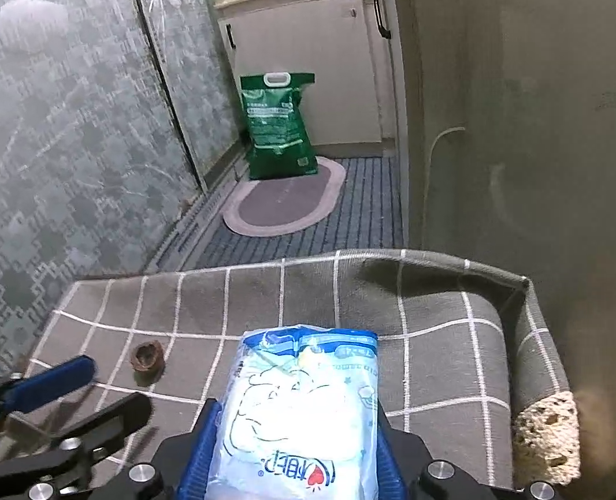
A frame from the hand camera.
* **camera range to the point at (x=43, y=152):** 19.8 in
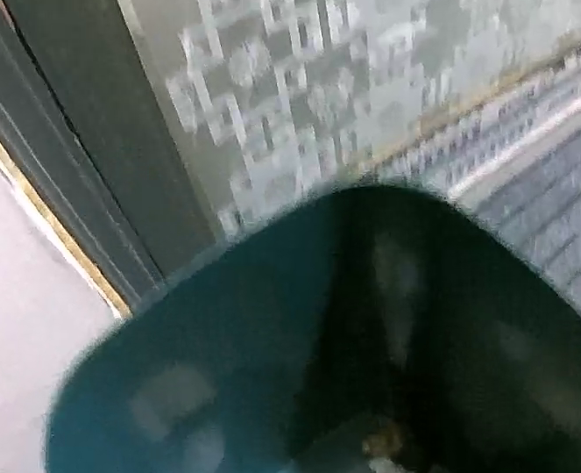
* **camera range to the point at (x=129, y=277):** 12.7 in
